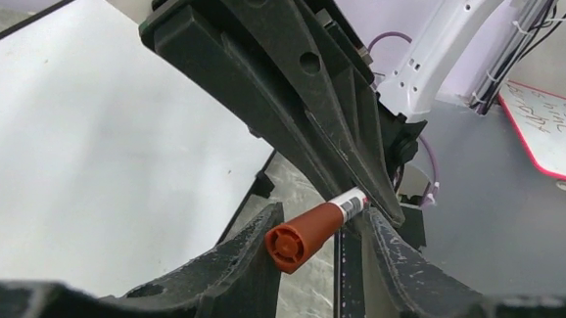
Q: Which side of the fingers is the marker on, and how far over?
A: Close to 0.2 inches left.
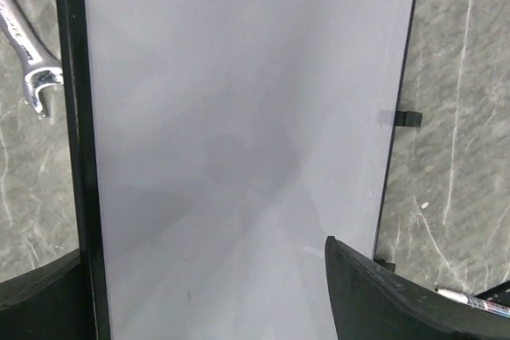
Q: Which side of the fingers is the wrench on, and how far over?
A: Close to 6.2 inches left.
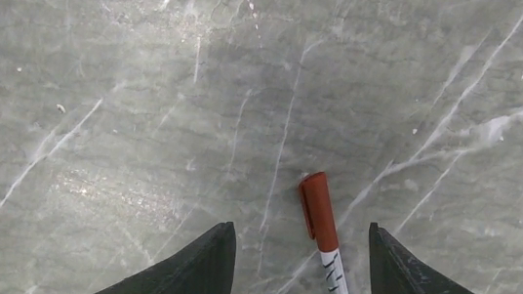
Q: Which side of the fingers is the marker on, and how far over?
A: Close to 0.1 inches right.
